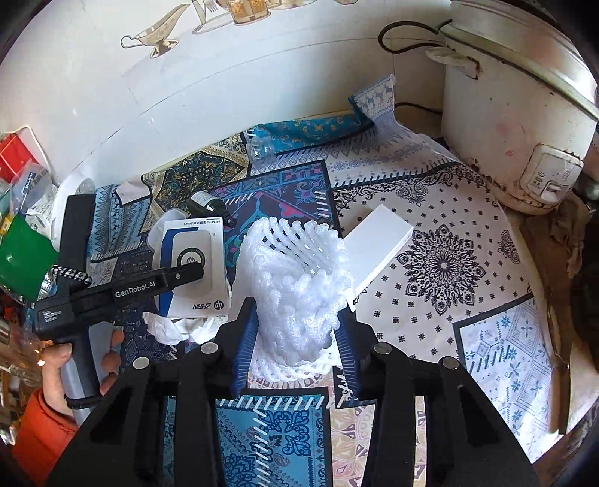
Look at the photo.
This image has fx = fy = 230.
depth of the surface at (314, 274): 122 millimeters
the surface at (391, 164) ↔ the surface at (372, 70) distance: 162 millimeters
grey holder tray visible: No
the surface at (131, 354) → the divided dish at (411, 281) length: No divided dish in this image
